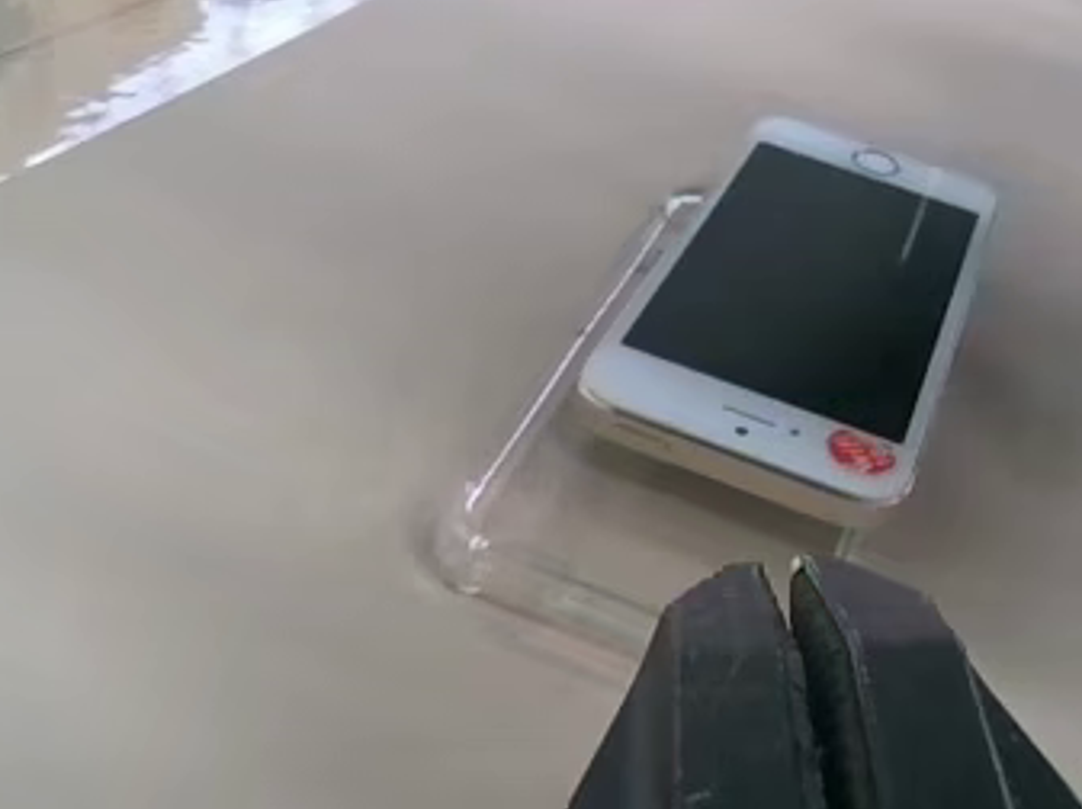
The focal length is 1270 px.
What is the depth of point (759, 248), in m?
0.250
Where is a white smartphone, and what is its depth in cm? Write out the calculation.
Location: (775, 361)
Endpoints: (656, 265), (947, 366)
Span in the image = sqrt((947 - 656)**2 + (366 - 265)**2) = 308 px
Actual span ~ 5.7 cm
Distance from the camera = focal length * actual span / span in the image = 1270 * 5.7 / 308 = 23.5 cm
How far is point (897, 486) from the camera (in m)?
0.203
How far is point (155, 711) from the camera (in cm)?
15.2
